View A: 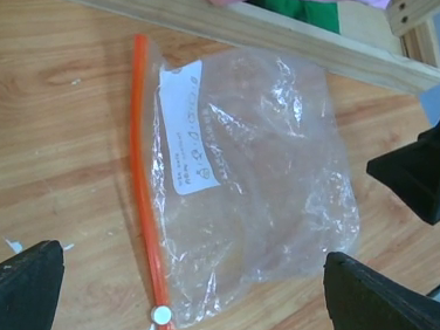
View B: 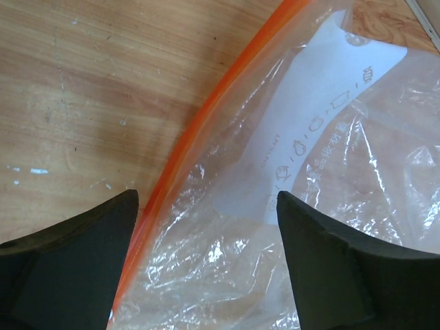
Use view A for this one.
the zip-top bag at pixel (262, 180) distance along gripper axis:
25.8cm
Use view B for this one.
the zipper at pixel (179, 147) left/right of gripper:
left
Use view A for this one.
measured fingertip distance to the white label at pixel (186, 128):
28.0cm
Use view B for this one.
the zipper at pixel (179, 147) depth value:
17.0cm
